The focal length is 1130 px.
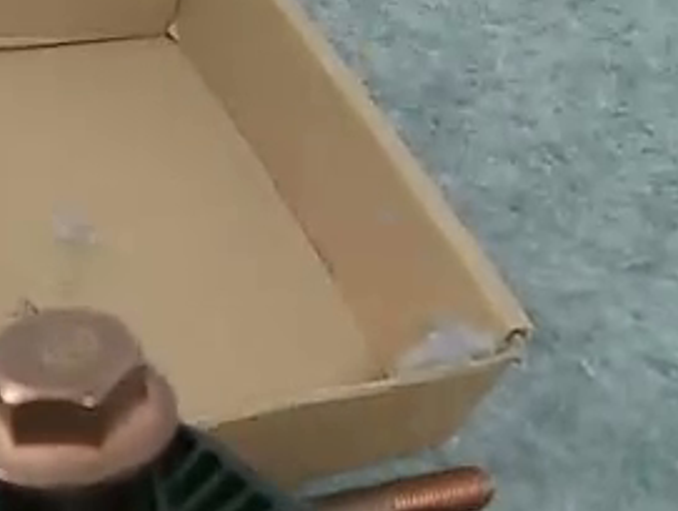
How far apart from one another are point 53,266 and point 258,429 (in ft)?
0.254

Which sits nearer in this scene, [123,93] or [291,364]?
[291,364]

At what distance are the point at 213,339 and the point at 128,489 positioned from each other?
0.477 feet

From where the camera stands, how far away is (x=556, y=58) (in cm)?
37.6

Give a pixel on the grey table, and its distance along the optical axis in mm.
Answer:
(676, 83), 386 mm

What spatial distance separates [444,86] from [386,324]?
11.0 cm

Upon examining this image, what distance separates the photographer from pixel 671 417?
0.280 metres

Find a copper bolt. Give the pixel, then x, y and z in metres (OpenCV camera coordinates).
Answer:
[56,387], at (-0.025, 0.012, 0.098)

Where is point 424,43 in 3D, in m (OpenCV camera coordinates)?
(0.026, -0.065, 0.361)

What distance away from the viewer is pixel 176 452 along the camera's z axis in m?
0.109

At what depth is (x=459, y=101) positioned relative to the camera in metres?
0.345

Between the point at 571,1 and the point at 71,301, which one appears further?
the point at 571,1

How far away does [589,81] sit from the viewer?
373 mm

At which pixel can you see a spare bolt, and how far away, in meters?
(404, 502), 0.230 meters

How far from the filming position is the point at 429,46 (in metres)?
0.361

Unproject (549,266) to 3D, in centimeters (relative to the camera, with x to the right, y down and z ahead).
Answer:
(5.4, 0.3, 30.5)

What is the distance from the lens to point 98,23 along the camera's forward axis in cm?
31.2

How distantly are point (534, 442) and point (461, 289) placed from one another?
1.62 inches

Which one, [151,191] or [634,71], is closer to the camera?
[151,191]

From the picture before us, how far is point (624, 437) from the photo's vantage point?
271 millimetres
